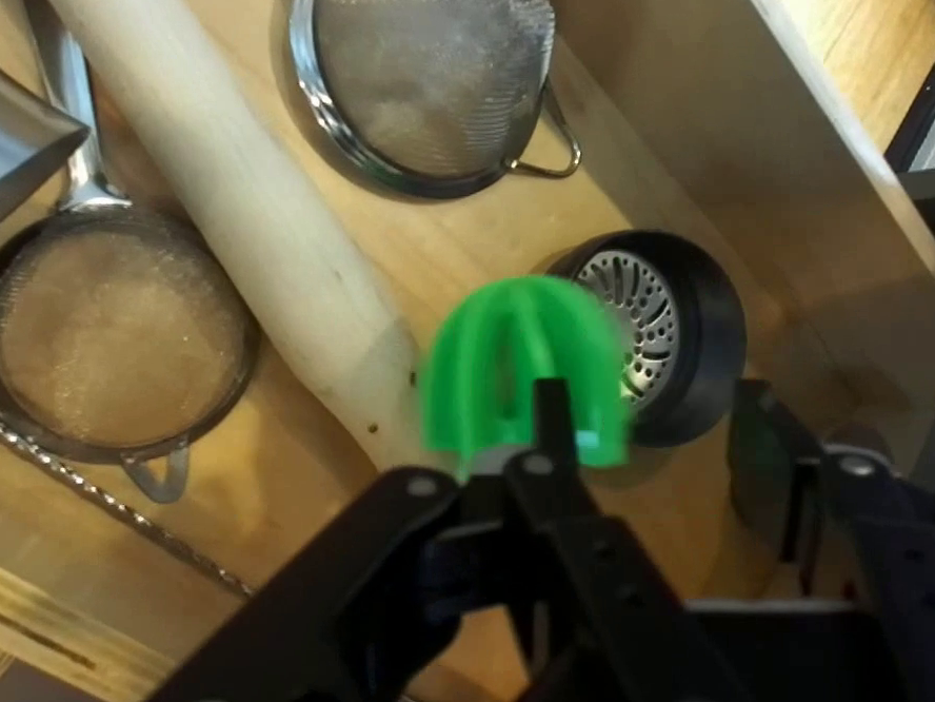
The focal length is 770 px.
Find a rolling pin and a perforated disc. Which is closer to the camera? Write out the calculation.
Rolling pin: at (252, 179), depth ≈ 21.1 cm
Perforated disc: at (657, 327), depth ≈ 31.6 cm
Compare the depths: 21.1 < 31.6
Closer: rolling pin
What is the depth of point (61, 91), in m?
0.213
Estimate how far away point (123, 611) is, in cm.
16.3
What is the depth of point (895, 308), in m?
0.320
